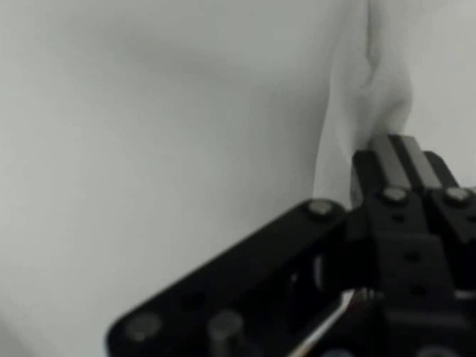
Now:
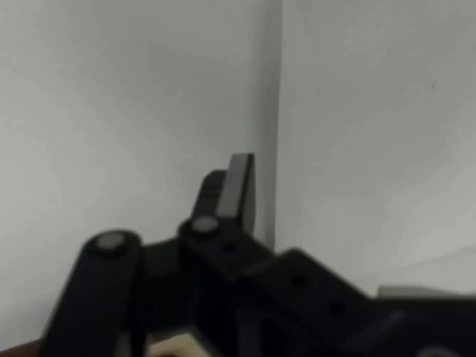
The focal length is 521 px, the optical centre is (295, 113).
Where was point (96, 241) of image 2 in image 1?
on the gripper
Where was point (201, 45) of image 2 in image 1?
[414, 14]
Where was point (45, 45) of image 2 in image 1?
[293, 46]
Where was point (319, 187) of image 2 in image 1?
out of view
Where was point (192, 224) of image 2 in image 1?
on the gripper
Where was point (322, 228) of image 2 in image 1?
out of view
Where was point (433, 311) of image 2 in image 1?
on the gripper
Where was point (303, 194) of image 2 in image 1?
out of view
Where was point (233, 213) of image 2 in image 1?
on the gripper
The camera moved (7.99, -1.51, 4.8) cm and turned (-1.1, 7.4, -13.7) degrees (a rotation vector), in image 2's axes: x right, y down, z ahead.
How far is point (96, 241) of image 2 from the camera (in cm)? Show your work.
Same point in image 1: it moves with the camera, so can't triangulate
Depth by eye ~ 10.6 cm
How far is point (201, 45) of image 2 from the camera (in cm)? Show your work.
Same point in image 1: (414, 14)
Lens distortion: small
With the camera's turn undone = (414, 14) rotated by (1.1, -7.4, 13.7) degrees = (366, 29)
Disparity in x = 366 - 201 = 165 px
Pixels from centre = 366 - 295 = 71 px
Depth = (focal length * move right - pixels from centre * move ahead) / disparity = (521 * 7.99 - 71 * 4.8) / 165 = (4162.79 - 340.8) / 165 = 3821.99 / 165 = 23.2 cm
